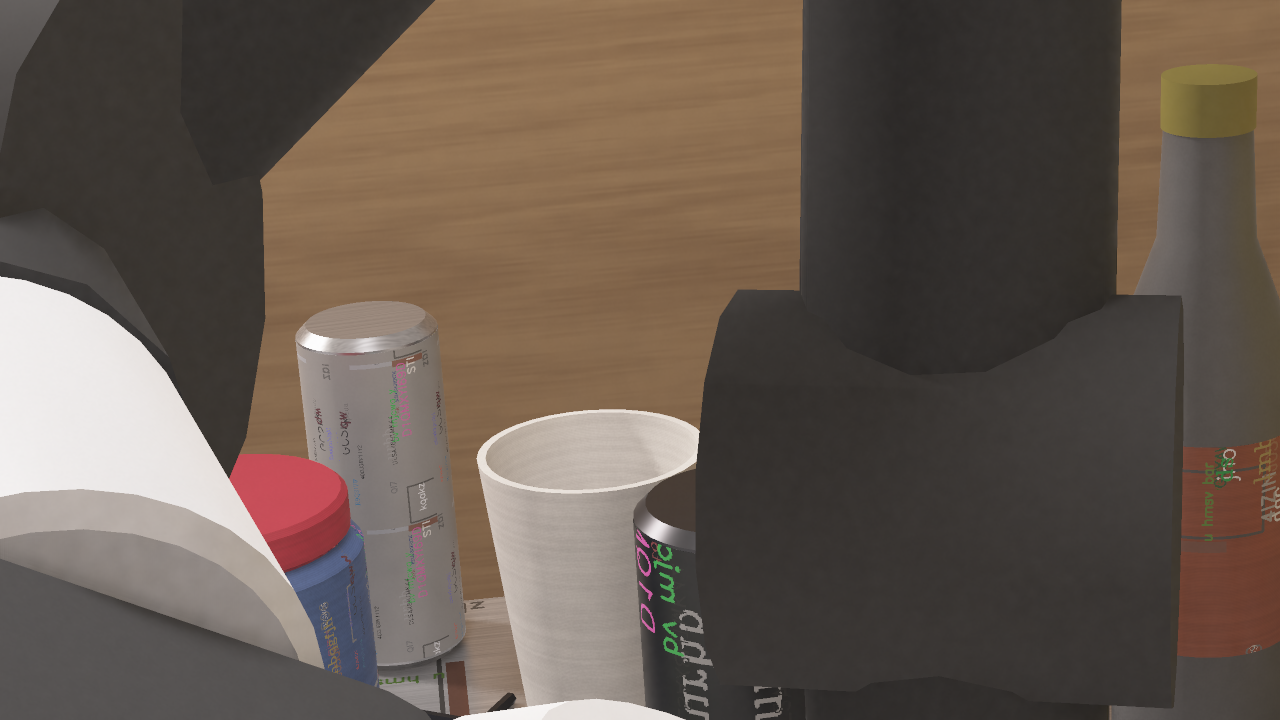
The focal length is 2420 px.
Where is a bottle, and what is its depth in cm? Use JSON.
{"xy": [1221, 398], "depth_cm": 77.6}
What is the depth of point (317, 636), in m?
0.780
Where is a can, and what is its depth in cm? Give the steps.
Pixel: (389, 466)
Edge pixels: (363, 302), (403, 668)
Apparent span = sqrt((403 - 363)^2 + (668 - 302)^2) = 368 px
Actual span: about 14.0 cm
Depth = focal length * actual span / apparent span = 2420 * 14.0 / 368 = 92.1 cm
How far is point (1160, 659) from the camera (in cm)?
49.6
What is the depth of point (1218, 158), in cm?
76.6
